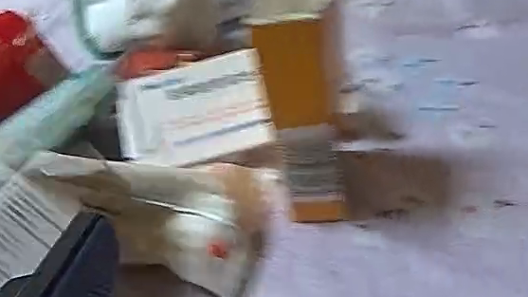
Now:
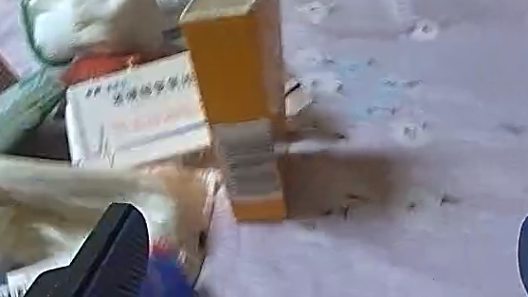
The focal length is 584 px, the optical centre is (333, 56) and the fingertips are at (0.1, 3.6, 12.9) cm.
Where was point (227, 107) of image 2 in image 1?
[291, 111]
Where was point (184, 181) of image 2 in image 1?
[240, 180]
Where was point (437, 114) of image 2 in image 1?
[493, 116]
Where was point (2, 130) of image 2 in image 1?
[54, 126]
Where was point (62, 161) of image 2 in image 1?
[115, 158]
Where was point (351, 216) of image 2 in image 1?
[407, 219]
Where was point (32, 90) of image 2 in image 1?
[86, 85]
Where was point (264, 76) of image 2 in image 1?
[327, 79]
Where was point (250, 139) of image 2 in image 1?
[312, 141]
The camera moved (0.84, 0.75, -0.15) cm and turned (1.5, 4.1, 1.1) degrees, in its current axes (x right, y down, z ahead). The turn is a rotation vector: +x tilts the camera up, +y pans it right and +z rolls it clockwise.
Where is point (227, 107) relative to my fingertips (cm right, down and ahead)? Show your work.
Same point in image 1: (291, 111)
Lens distortion: small
With the camera's turn undone = (291, 111) rotated by (-1.5, -4.1, -1.1) degrees = (250, 128)
Parallax in x = 250 - 227 = 23 px
Pixels from centre = 250 - 333 = -83 px
Depth = (focal length * move right - pixels from centre * move ahead) / parallax = (584 * 0.84 - (-83) * (-0.15)) / 23 = (490.56 - 12.45) / 23 = 478.11 / 23 = 20.8 cm
Right of the camera = (x - centre x) * depth / focal length = (227 - 333) * 20.8 / 584 = -3.8 cm
Down from the camera = (y - centre y) * depth / focal length = (107 - 56) * 20.8 / 584 = 1.8 cm
Offset = (right, down, depth) - fingertips = (-3.8, 1.8, 20.8) - (0.1, 3.6, 12.9) = (-3.9, -1.8, 7.9) cm
Between the fingers? no
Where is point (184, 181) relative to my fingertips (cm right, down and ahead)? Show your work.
Same point in image 1: (240, 180)
Lens distortion: too large to triangulate
Depth by eye ≈ 25.2 cm
Right of the camera ≈ -6.7 cm
Down from the camera ≈ 5.6 cm
Offset = (right, down, depth) - fingertips = (-6.7, 5.6, 25.2) - (0.1, 3.6, 12.9) = (-6.8, 2.0, 12.3) cm
Between the fingers? no
